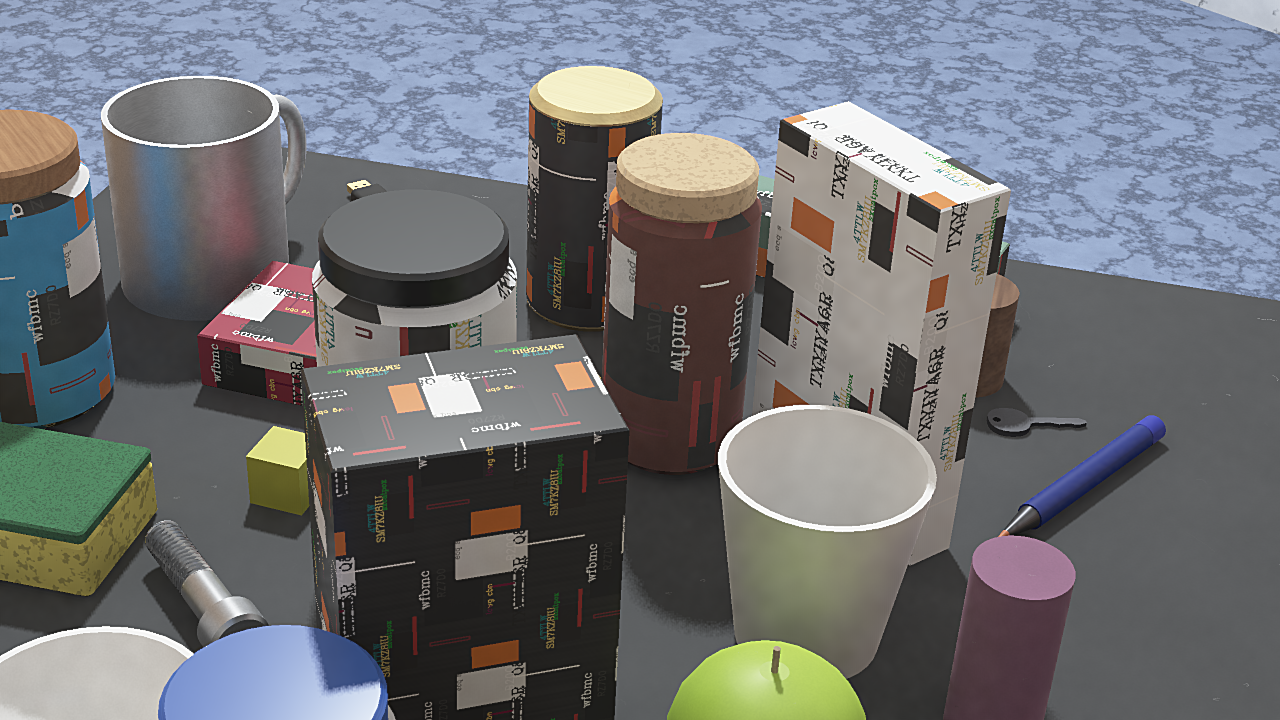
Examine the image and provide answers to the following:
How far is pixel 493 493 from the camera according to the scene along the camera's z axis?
56.4 centimetres

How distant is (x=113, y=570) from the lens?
2.434 ft

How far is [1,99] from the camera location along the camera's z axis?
333.6 cm

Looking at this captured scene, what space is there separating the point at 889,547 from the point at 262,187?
0.399 metres

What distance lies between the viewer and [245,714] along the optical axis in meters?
0.522

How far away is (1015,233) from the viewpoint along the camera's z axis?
3.064 meters

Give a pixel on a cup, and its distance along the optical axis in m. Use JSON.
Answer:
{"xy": [813, 564], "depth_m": 0.659}

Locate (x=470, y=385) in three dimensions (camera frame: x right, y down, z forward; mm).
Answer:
(-55, 8, 584)

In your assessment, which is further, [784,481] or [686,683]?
[784,481]

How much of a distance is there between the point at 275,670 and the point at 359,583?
0.136 ft

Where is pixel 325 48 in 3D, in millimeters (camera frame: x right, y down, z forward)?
(-635, -629, 3614)

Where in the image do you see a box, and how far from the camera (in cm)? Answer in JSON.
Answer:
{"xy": [880, 286], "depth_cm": 71.0}

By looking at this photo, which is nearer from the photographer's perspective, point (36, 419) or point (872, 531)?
point (872, 531)

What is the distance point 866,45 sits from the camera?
376.2 centimetres

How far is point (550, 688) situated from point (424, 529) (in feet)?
0.288

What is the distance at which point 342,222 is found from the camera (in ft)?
2.283

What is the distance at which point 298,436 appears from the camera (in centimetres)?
78.6

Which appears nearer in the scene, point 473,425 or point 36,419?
point 473,425

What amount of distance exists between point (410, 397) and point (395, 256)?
112 millimetres
